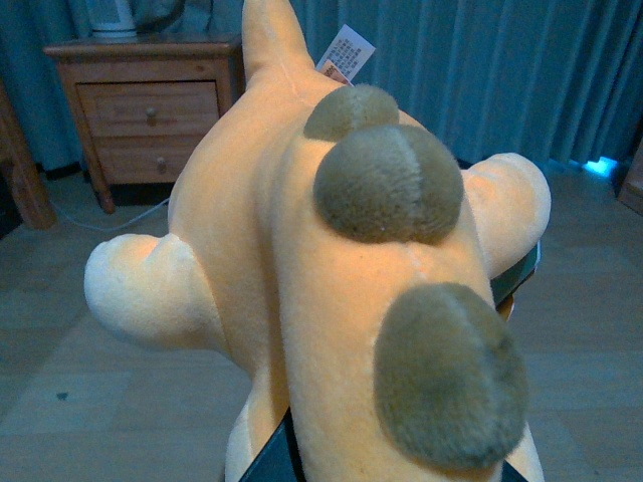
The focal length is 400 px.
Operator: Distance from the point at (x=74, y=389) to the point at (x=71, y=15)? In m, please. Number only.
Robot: 1.168
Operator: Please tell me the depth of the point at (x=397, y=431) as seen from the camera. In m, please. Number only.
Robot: 0.057
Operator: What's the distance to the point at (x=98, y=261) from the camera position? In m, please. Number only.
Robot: 0.147
